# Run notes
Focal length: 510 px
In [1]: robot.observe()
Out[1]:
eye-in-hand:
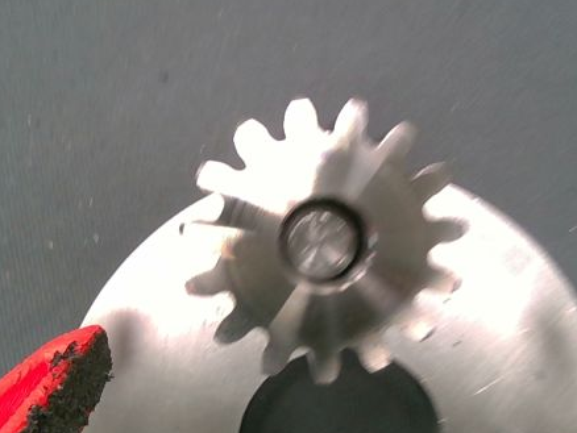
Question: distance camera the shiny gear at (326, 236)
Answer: 90 mm.

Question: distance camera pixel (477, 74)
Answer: 124 mm.

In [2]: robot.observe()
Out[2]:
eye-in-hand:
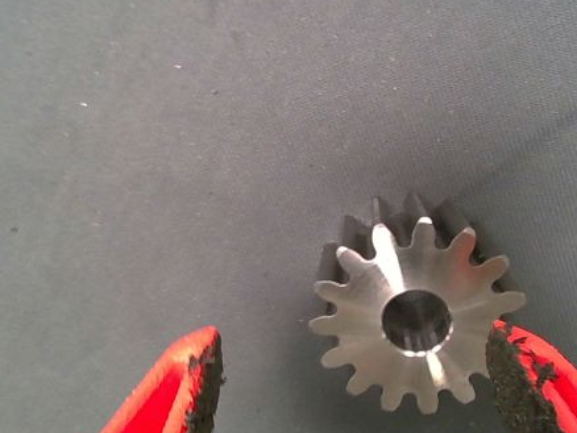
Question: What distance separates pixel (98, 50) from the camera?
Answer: 147 mm.

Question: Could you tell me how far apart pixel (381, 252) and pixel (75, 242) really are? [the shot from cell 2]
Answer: 97 mm.

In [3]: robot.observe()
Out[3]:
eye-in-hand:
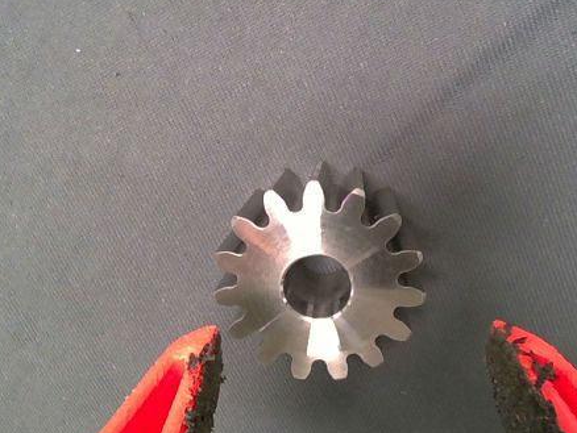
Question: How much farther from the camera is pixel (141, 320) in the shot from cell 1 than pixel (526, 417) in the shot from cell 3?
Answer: 43 mm.

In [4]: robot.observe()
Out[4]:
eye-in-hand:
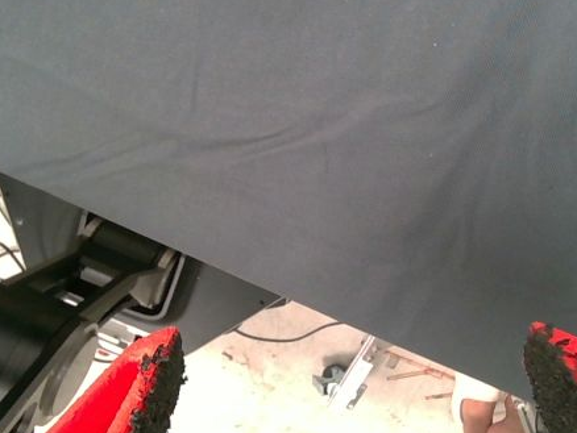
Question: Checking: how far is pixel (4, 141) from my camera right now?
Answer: 293 mm.

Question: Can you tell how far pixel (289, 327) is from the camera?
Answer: 1428 mm.

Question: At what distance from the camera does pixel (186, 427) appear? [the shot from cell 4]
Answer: 1608 mm.

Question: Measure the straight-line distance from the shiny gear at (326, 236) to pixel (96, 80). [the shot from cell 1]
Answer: 72 mm.

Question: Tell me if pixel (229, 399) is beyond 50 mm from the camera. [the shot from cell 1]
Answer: Yes.

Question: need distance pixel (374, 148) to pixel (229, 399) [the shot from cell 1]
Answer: 71 mm.

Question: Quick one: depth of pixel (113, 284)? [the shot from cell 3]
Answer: 161 mm.

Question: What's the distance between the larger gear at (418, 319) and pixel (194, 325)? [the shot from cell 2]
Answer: 71 mm.

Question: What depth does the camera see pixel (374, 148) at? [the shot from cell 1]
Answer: 87 mm.

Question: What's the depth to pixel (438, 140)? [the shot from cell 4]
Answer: 255 mm.

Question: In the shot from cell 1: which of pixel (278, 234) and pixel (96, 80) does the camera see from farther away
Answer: Pixel (96, 80).

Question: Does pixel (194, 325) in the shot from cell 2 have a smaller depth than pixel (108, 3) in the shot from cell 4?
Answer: Yes.

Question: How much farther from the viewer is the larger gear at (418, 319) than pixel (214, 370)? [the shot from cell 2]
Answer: 47 mm.

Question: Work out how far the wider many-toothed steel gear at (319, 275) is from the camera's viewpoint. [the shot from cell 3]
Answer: 138 mm.

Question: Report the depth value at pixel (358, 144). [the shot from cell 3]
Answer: 142 mm.

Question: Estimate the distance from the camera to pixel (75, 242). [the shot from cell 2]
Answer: 162 mm.

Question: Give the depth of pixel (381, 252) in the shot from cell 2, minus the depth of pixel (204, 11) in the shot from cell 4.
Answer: -129 mm.

